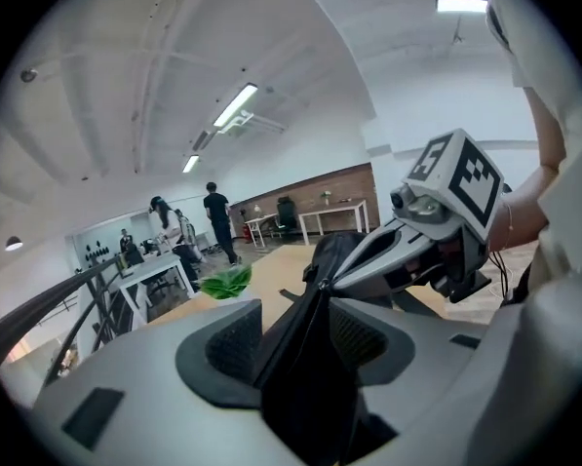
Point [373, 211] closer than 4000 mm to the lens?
Yes
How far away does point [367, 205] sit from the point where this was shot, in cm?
274.5
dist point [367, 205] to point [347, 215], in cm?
46.4
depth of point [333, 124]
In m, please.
2.464
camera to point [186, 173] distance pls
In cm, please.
473.2
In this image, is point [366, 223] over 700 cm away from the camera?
No
